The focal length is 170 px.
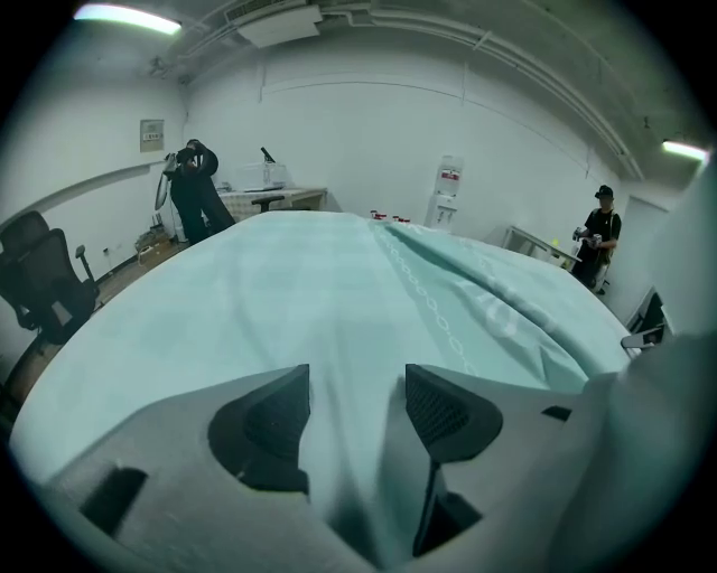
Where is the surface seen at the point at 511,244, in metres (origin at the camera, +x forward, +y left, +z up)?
(1.956, -2.248, 0.584)

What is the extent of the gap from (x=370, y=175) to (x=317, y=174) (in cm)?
67.3

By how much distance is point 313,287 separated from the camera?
7.43 inches

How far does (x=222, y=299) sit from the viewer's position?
0.500 feet

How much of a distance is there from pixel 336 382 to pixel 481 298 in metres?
0.182

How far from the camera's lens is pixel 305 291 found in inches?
7.13

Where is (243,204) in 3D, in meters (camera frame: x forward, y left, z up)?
(1.225, 0.994, 0.695)

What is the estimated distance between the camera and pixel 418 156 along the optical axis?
1.646 meters

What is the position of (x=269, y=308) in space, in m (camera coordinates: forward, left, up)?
(0.154, 0.087, -0.024)

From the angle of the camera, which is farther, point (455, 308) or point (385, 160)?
point (385, 160)

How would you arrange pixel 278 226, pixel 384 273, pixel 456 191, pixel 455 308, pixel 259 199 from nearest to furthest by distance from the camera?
pixel 455 308
pixel 384 273
pixel 278 226
pixel 259 199
pixel 456 191

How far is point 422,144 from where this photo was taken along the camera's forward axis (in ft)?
5.133

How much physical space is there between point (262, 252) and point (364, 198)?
2065 mm

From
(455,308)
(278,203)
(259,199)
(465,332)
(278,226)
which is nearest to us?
(465,332)

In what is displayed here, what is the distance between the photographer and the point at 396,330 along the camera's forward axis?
0.482ft

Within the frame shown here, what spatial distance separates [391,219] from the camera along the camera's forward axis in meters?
1.886

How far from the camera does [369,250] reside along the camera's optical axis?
28.8cm

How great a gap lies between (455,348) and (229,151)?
3329 millimetres

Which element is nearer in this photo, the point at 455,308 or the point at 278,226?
the point at 455,308

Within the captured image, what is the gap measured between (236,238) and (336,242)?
198 mm

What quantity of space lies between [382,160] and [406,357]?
88.07 inches

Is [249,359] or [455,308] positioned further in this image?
[455,308]

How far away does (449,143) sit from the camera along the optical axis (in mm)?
1495
